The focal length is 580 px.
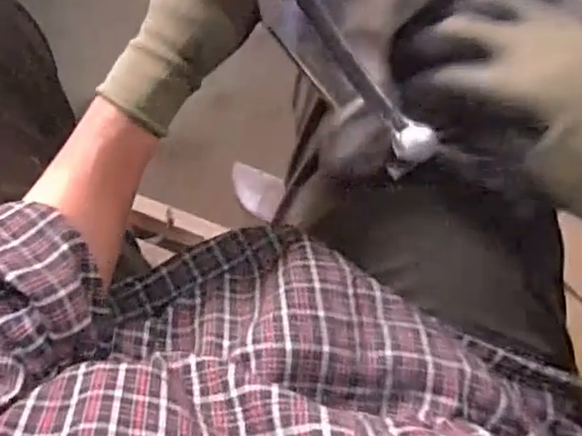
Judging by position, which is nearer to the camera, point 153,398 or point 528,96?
point 153,398

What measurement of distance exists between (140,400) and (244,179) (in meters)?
0.56

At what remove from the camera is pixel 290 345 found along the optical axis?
1.009ft

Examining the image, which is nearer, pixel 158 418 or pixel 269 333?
pixel 158 418

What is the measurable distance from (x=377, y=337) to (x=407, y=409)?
0.110ft

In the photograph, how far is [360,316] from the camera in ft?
1.09

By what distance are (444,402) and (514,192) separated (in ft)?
0.39

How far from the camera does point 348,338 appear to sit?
322mm

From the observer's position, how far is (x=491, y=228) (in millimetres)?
372

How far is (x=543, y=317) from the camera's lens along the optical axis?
0.39 meters

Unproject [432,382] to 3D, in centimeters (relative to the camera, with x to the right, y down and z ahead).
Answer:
(6.2, 7.5, 31.9)

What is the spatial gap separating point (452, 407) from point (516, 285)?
98mm

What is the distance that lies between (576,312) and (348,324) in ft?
2.13

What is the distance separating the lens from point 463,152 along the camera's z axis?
35.0 cm

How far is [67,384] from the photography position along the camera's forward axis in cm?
24.6

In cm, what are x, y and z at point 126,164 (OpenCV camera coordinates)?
(-9.1, -2.9, 31.2)

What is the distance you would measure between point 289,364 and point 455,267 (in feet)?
0.42

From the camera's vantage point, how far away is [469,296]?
1.268 ft

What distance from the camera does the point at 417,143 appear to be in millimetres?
305

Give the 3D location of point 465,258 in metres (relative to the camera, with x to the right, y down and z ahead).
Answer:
(0.094, 0.020, 0.380)
